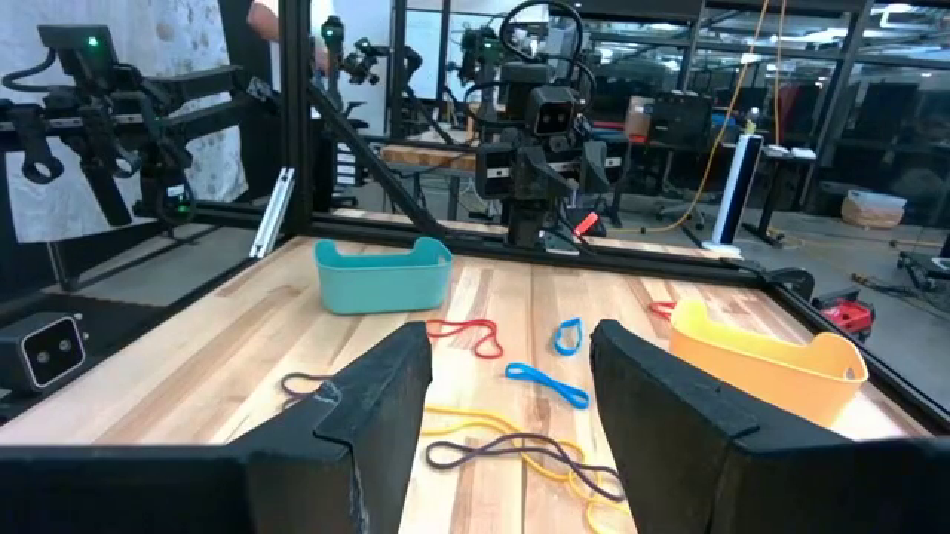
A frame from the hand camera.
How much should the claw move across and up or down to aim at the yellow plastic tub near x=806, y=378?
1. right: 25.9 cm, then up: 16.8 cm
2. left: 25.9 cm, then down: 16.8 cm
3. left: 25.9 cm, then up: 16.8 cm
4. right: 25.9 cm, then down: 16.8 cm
4. right: 25.9 cm, then down: 16.8 cm
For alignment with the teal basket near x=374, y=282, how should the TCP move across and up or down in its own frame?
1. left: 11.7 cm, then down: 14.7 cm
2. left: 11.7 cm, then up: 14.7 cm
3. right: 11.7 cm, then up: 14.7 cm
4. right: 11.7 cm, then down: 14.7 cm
1. left: 11.7 cm, then down: 14.7 cm
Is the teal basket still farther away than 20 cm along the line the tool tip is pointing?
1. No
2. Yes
2. Yes
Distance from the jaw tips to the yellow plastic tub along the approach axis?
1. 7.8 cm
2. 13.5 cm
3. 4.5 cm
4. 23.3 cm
4. 23.3 cm
